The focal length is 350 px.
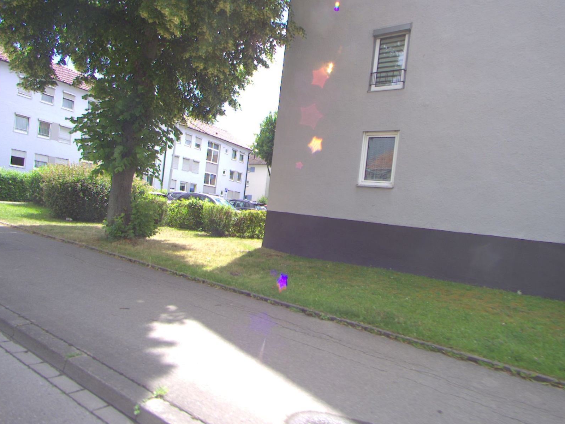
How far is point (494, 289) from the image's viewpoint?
717 cm

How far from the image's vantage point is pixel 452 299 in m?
6.18

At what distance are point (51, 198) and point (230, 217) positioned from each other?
6722 mm

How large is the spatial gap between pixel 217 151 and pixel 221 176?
9.75 ft

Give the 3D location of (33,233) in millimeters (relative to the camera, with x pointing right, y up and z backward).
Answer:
(-6814, -556, -9580)

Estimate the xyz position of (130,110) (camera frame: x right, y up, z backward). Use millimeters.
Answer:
(-4013, 2559, -9284)

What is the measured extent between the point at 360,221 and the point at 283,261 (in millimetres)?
2291

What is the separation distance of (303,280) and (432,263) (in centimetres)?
331

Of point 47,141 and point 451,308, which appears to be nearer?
point 451,308

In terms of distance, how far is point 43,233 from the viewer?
945cm

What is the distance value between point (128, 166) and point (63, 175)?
21.9 ft

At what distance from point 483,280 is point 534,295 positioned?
3.04 ft

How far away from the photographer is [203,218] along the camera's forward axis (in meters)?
15.0

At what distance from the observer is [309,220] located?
1004cm

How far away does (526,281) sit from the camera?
7118mm

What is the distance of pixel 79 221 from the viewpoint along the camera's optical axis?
1330 cm

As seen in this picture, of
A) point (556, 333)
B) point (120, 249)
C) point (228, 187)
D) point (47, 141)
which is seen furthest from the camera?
point (228, 187)

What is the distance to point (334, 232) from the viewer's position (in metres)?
9.61

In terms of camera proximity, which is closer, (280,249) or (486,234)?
(486,234)

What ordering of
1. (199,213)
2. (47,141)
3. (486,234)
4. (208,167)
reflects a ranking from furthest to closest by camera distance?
(208,167) → (47,141) → (199,213) → (486,234)

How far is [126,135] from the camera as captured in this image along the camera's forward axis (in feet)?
30.8

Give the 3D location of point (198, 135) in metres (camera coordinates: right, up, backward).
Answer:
(-9.68, 8.53, -40.62)

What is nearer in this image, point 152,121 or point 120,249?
point 120,249
